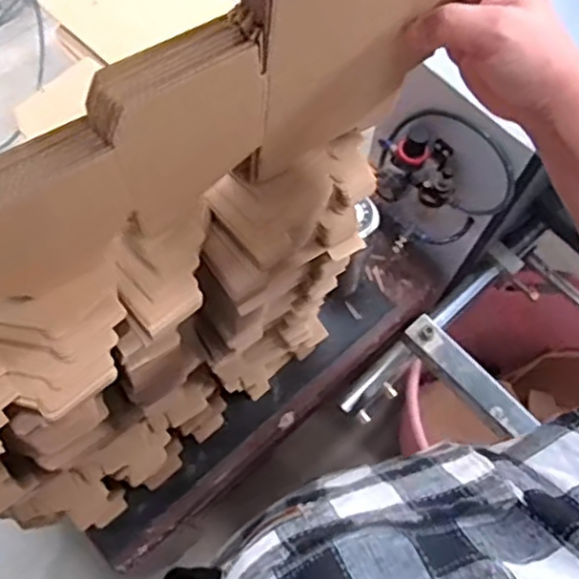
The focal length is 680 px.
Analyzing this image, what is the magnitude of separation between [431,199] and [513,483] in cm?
61.9

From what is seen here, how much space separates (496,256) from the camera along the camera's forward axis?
977mm

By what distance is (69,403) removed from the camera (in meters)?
0.453

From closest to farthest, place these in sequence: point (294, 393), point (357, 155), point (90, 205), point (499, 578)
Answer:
point (499, 578) → point (90, 205) → point (357, 155) → point (294, 393)

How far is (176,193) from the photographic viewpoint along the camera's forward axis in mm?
469

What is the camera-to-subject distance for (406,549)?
27.1 centimetres

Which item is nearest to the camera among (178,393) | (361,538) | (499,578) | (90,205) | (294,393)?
(499,578)

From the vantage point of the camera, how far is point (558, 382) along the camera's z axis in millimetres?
1234

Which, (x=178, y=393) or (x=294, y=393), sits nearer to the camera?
(x=178, y=393)

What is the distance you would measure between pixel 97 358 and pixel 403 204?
61.1cm

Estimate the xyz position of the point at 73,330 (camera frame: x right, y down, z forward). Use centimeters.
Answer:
(-14.8, 2.8, 46.5)

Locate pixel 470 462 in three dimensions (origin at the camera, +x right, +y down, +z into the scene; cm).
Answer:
(8.4, 8.0, 31.7)

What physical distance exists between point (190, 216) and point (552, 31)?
0.848 feet

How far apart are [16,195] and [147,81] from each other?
4.07 inches

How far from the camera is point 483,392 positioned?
681 mm

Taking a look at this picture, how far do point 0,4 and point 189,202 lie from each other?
164.5 cm

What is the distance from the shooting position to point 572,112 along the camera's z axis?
38.4cm

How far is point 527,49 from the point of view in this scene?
0.371 metres

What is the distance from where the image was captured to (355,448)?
1.395 m

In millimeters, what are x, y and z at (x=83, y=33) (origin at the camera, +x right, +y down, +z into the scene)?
(-170, -211, 554)

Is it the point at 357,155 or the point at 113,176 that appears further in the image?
the point at 357,155

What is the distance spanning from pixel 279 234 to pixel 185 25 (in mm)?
196

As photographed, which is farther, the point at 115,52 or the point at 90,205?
the point at 115,52
